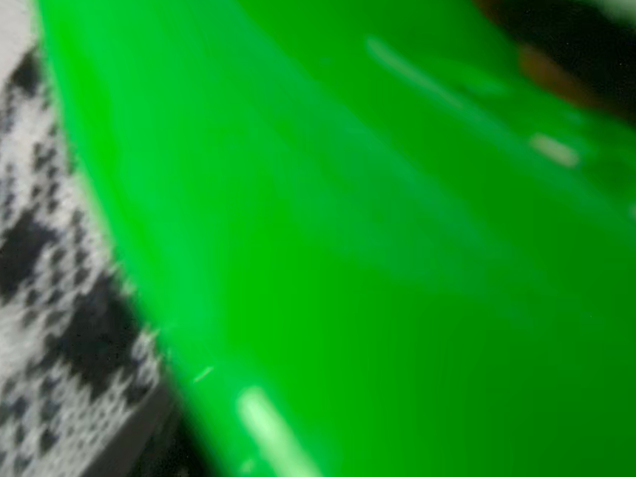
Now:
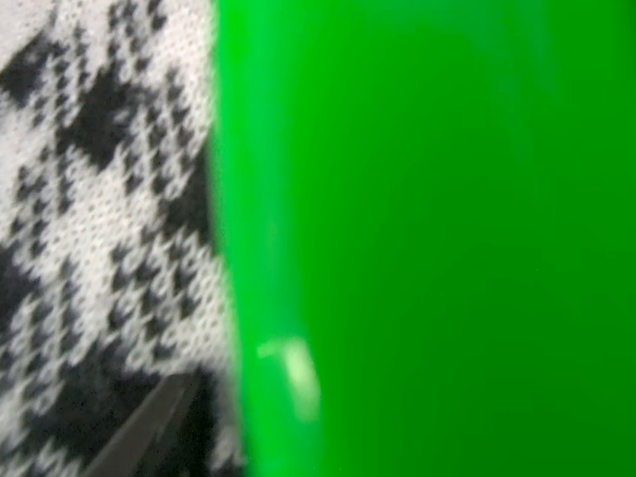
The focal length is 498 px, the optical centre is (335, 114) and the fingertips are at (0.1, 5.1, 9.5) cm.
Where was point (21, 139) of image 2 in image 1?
[34, 122]
